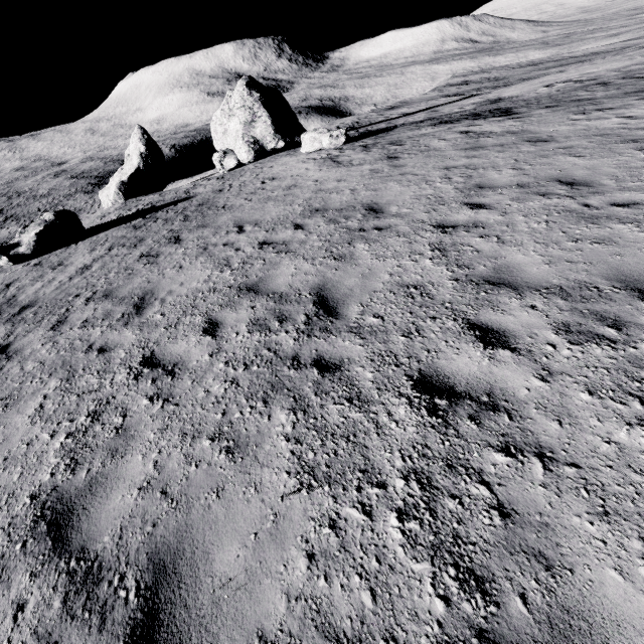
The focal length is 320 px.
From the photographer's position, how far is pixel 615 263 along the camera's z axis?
14.2 feet

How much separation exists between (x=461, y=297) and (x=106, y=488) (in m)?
4.80

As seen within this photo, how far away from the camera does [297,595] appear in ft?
7.51

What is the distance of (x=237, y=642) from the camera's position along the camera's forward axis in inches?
84.9

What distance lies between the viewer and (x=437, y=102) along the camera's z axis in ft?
143

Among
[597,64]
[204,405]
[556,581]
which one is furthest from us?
[597,64]

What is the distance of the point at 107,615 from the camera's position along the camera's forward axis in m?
2.44

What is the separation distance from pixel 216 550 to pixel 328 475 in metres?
1.08

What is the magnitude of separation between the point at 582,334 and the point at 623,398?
87cm

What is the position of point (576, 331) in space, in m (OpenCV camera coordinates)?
(2.82, 0.11, 3.57)

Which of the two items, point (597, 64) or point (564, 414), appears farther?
point (597, 64)

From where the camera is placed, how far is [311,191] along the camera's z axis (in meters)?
11.1

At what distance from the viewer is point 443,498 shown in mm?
2572

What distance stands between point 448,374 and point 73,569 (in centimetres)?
389

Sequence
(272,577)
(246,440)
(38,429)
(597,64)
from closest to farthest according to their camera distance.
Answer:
1. (272,577)
2. (246,440)
3. (38,429)
4. (597,64)

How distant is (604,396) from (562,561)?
1.55 meters

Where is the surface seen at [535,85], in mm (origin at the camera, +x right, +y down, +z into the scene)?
(12731, -14109, 19172)

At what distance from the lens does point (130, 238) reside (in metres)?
11.6

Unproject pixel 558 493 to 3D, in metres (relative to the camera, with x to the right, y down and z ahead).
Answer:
(1.78, 1.29, 2.42)

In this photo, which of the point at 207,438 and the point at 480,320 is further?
the point at 480,320

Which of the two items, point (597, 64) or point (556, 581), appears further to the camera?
point (597, 64)

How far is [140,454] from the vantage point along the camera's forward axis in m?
3.57

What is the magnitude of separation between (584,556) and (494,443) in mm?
880
